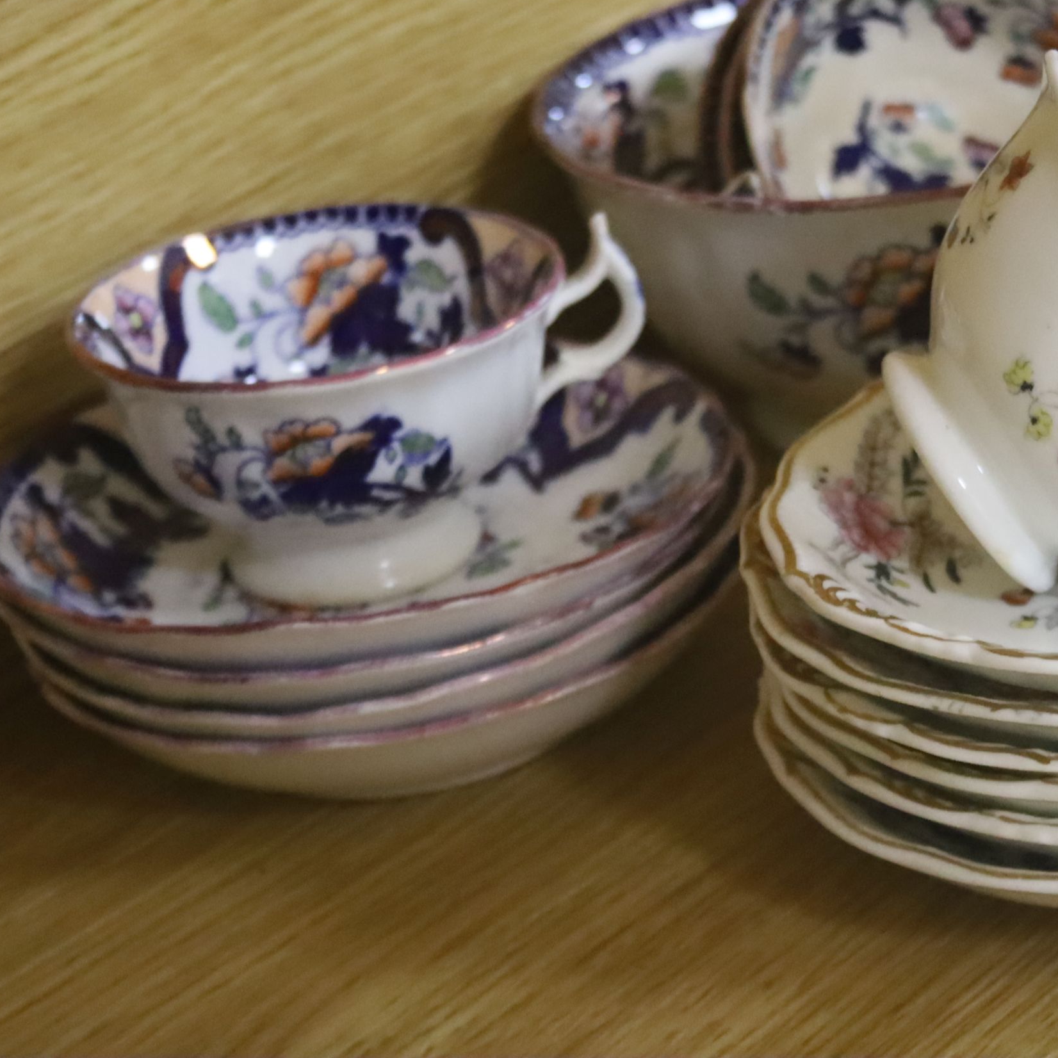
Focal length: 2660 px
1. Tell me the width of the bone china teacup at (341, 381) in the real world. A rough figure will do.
Roughly 105 millimetres.
